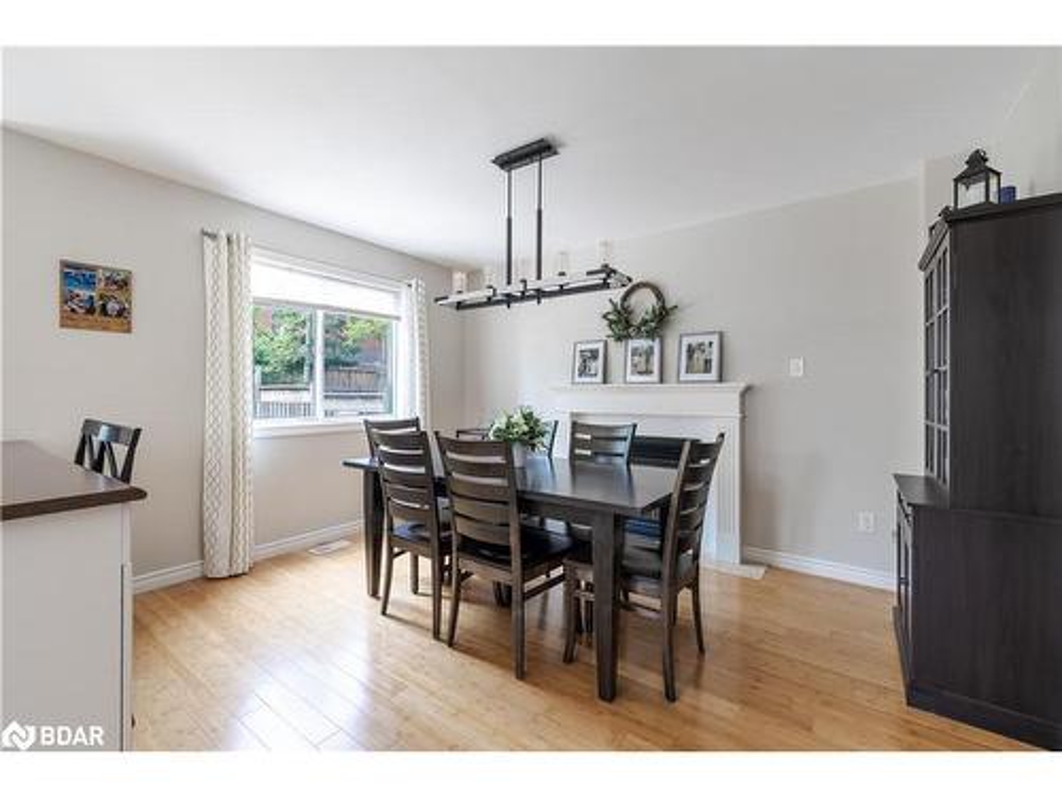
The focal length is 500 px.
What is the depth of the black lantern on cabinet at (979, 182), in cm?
195.3
